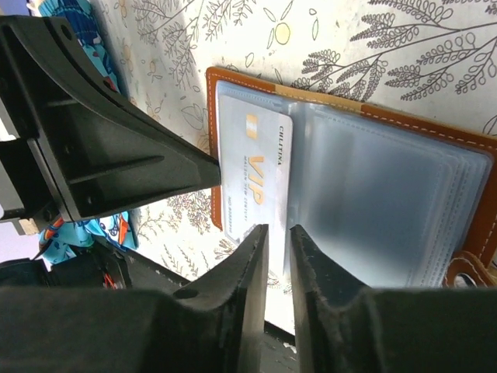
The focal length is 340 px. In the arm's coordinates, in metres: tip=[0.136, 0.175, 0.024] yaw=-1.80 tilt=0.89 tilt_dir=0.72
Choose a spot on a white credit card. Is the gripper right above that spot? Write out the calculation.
White credit card: at (255, 130)
Where the gripper would land: (300, 220)
Gap right in the picture ≈ -0.028 m
Gap up in the picture ≈ 0.039 m
Picture right, in the arm's axes = (cos(yaw), sin(yaw)) = (cos(-1.80), sin(-1.80)) = (-0.227, -0.974)
Picture up, in the arm's axes = (-sin(yaw), cos(yaw)) = (0.974, -0.227)
Move = gap right × picture right + gap up × picture up = -0.028 × (-0.227, -0.974) + 0.039 × (0.974, -0.227) = (0.044, 0.018) m
New position = tip + move = (0.136, 0.175) + (0.044, 0.018) = (0.180, 0.193) m
Distance to move = √(0.044² + 0.018²) = 0.048 m
Lined up (within 0.02 m)? 0.048 ≥ 0.02, so no
